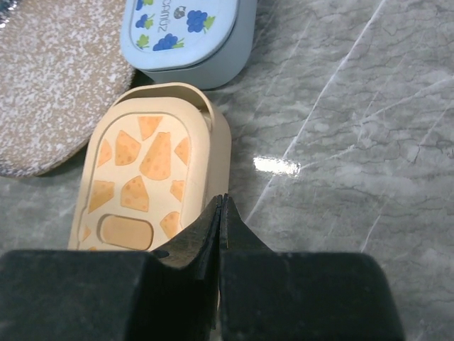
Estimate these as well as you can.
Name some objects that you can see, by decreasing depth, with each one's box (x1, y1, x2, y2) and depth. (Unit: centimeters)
1. brown speckled plate: [0, 0, 133, 177]; 31.0 cm
2. blue plastic box: [121, 0, 257, 90]; 19.2 cm
3. beige plastic box: [69, 83, 231, 250]; 18.4 cm

